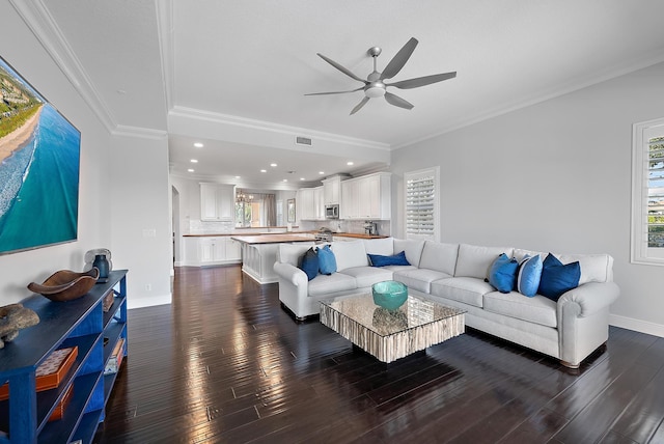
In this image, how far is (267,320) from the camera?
3514mm

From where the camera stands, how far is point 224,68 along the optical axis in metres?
3.03

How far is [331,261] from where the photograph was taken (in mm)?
3975

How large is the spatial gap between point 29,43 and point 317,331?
328cm

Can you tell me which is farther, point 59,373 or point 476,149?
point 476,149

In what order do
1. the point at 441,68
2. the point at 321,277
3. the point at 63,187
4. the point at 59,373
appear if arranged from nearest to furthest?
the point at 59,373
the point at 63,187
the point at 441,68
the point at 321,277

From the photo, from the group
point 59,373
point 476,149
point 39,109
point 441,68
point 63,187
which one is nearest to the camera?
point 59,373

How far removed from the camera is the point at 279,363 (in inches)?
96.9

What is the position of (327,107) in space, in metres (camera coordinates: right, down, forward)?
(-0.07, -1.71, 4.11)

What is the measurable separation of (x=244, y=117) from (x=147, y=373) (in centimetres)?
367

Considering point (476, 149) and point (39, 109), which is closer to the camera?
point (39, 109)

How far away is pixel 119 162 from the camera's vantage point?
3939 millimetres

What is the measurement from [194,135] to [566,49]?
473 centimetres

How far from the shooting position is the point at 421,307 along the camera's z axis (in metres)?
2.83

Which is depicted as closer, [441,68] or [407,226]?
[441,68]

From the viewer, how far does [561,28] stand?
2496 millimetres

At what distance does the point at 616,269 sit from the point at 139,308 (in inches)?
243

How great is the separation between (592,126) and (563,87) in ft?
2.04

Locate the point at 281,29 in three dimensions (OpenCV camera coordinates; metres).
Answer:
(-0.45, -1.70, 2.44)

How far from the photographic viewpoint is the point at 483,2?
2180 millimetres

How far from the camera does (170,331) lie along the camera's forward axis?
318 cm

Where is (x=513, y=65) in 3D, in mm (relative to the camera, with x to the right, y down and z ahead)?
(2045, -1764, 3113)

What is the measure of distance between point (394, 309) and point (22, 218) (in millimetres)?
2776
